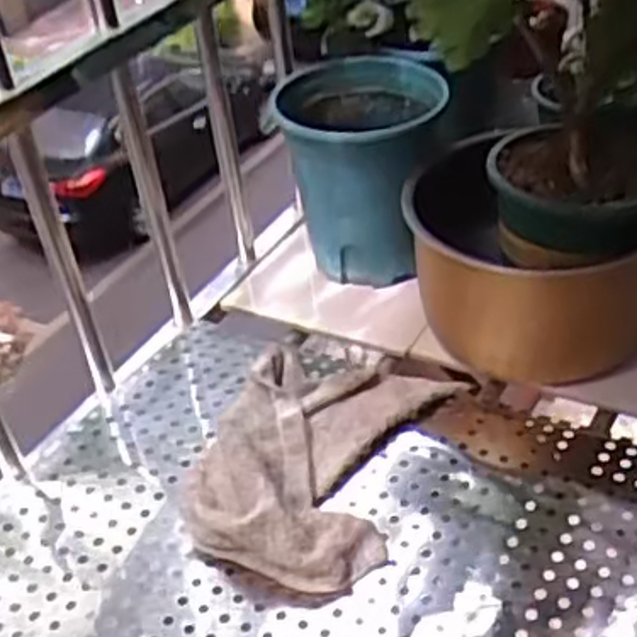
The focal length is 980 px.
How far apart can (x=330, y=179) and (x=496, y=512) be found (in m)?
0.33

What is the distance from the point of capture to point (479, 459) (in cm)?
78.4

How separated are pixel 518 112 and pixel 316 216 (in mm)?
328

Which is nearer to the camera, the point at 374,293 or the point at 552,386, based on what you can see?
the point at 552,386

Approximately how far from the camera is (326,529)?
2.295ft

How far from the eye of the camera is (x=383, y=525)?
730 millimetres

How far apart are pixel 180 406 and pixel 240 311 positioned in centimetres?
14.0

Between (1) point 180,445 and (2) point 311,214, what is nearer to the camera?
(1) point 180,445

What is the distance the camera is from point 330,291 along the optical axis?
98.3cm

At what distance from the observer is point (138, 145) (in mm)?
899

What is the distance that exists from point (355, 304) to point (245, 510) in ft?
1.06

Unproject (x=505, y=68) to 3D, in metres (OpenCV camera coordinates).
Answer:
(0.211, -0.278, 1.122)

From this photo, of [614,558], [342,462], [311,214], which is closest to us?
[614,558]

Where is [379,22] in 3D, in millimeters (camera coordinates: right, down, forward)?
(61, -277, 968)

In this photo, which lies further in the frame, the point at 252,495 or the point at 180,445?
the point at 180,445

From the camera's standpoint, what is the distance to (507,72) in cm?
112.5

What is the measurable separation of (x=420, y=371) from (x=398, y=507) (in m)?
0.17

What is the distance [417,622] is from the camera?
66.6cm

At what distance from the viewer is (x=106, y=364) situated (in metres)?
0.89

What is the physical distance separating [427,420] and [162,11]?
15.50 inches

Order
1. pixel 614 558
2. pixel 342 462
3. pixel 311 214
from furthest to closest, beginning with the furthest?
pixel 311 214 → pixel 342 462 → pixel 614 558

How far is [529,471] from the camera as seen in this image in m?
0.77

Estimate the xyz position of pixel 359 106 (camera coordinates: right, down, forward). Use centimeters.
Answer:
(4.2, -20.4, 98.4)
